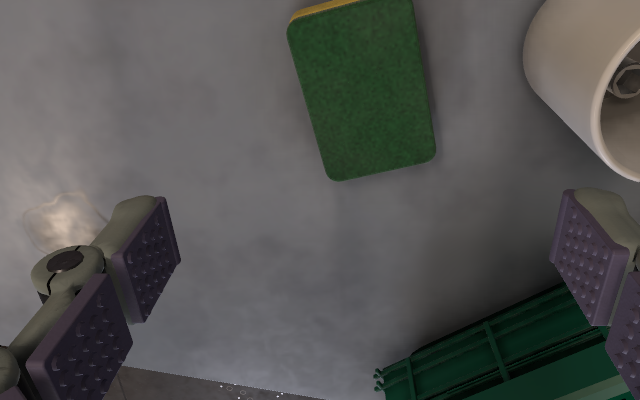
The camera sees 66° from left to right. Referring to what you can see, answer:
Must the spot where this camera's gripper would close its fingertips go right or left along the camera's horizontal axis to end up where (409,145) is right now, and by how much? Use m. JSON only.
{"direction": "right", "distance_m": 0.040}

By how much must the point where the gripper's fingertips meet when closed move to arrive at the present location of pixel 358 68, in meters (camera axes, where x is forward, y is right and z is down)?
(0.117, 0.009, -0.075)

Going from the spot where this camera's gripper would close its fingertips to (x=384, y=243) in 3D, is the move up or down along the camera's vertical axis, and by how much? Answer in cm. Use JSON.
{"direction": "down", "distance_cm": 2.4}

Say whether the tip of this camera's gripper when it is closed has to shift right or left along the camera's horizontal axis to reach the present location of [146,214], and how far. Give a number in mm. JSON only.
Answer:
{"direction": "left", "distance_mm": 56}

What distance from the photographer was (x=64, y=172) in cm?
32.9

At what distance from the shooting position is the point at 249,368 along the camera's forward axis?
16.54 inches

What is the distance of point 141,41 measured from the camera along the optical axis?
0.28 m

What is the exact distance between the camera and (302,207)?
33.8cm

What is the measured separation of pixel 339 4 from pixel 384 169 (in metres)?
0.09

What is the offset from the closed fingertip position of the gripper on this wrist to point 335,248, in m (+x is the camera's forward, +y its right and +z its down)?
(0.215, 0.000, 0.028)

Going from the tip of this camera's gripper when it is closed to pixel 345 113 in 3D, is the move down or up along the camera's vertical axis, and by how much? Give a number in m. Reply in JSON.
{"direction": "up", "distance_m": 0.054}

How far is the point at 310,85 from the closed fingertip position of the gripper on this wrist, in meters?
0.14

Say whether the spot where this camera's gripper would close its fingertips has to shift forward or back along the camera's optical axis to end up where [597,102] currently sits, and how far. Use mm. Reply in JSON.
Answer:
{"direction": "forward", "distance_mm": 58}

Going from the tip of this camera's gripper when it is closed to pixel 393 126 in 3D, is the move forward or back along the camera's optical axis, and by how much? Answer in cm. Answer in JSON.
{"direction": "forward", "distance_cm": 13.3}

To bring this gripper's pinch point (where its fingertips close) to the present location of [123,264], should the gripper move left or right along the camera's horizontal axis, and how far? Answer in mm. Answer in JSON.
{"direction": "left", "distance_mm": 57}

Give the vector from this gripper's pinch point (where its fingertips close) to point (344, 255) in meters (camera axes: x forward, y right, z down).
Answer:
(0.218, 0.007, 0.033)

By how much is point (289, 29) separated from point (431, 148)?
10.1cm

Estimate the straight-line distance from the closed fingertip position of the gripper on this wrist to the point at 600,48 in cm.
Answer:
13.7

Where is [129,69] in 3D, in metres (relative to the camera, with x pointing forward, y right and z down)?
(0.292, -0.113, -0.077)

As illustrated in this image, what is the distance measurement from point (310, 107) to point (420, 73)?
0.199 ft
